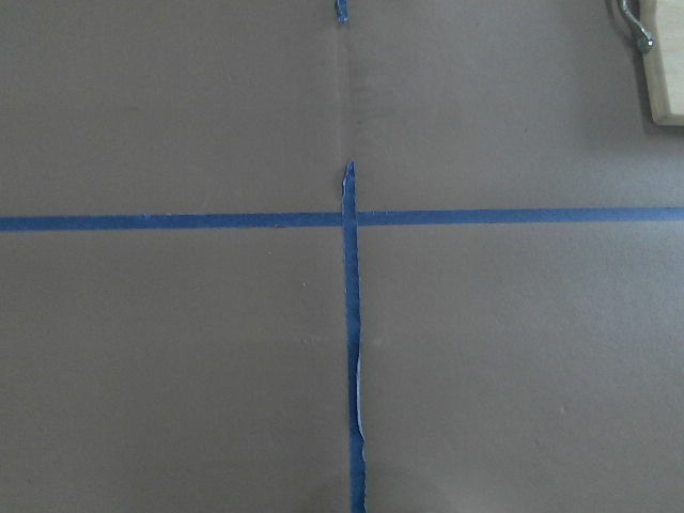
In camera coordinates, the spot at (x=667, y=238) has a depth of 14 in.
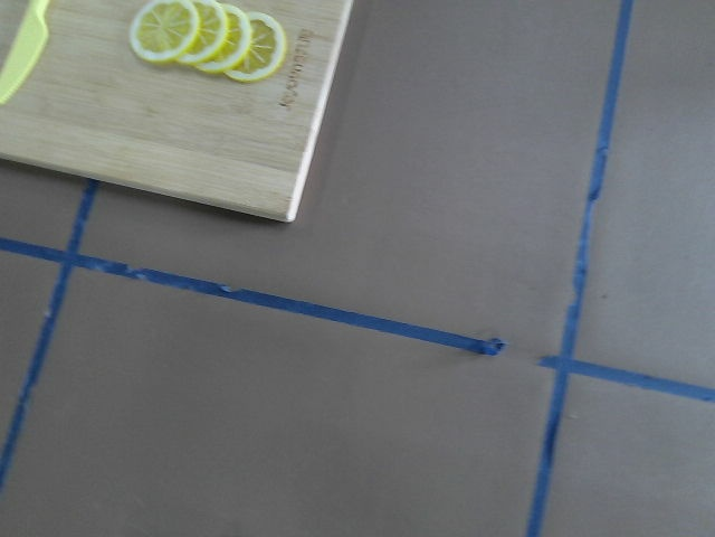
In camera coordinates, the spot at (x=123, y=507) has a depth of 15 in.
